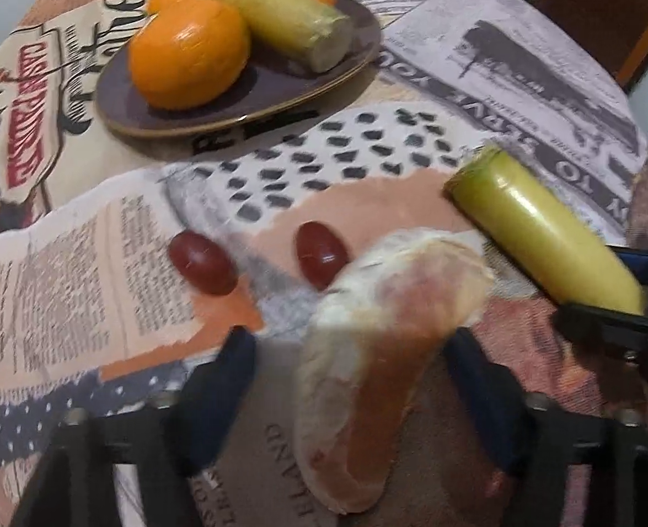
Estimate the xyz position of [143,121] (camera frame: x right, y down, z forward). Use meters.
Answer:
(-0.097, -0.072, 0.149)

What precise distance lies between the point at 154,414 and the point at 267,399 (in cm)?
4.6

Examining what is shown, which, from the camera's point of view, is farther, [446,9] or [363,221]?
[446,9]

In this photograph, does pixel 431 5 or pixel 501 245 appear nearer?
pixel 501 245

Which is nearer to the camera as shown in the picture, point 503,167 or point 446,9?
point 503,167

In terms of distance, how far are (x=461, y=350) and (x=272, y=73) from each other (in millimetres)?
177

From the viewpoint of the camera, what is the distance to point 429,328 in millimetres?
105

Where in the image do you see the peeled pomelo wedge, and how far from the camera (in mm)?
[385, 357], 98 mm

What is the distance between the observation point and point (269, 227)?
140 millimetres

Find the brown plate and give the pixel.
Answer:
[242,104]

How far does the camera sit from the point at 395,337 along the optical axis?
0.10 m

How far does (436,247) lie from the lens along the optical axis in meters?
0.11

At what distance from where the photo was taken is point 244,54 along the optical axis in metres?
0.15

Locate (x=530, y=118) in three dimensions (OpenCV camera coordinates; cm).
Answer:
(13.3, -9.4, 17.6)

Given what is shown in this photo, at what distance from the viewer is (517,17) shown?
22.8 cm

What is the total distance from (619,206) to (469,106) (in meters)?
0.12

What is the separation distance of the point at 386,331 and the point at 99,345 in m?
0.12

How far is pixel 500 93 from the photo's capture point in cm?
18.5

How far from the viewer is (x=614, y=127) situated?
0.18m
